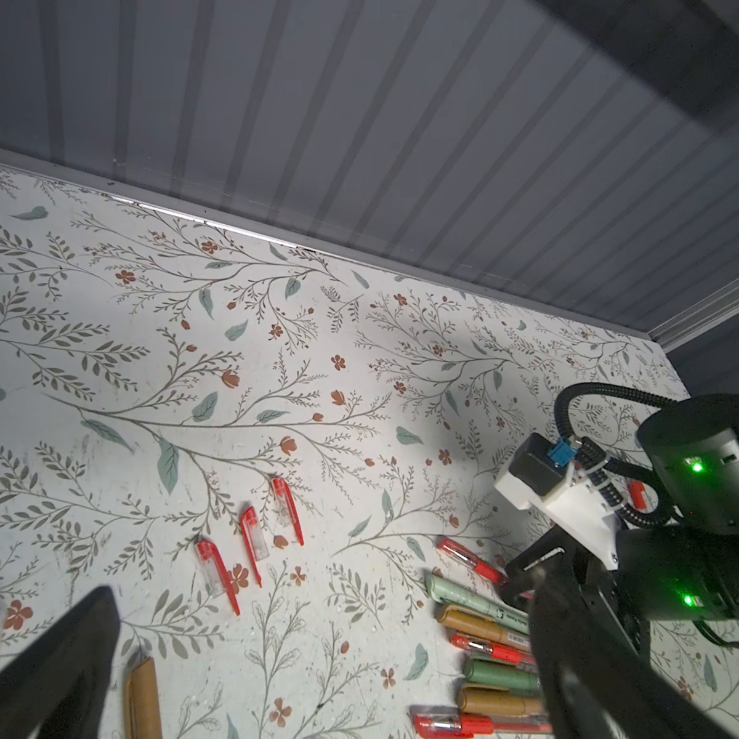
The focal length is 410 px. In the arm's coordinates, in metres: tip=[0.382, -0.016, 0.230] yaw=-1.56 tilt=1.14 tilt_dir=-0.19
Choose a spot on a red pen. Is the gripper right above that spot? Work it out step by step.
Red pen: at (454, 550)
Spot straight below the gripper: (181, 660)
Gap right in the picture ≈ 0.223 m
Gap up in the picture ≈ 0.081 m
Picture right, in the arm's axes = (cos(yaw), sin(yaw)) = (cos(-1.56), sin(-1.56)) = (0.011, -1.000)
Picture up, in the arm's axes = (-sin(yaw), cos(yaw)) = (1.000, 0.011)
Move = gap right × picture right + gap up × picture up = 0.223 × (0.011, -1.000) + 0.081 × (1.000, 0.011) = (0.083, -0.222) m
Target = tip + move = (0.382, -0.016) + (0.083, -0.222) = (0.465, -0.238) m
Length of the move = √(0.083² + (-0.222)²) = 0.237 m
Lined up (within 0.02 m)? 0.237 ≥ 0.02, so no
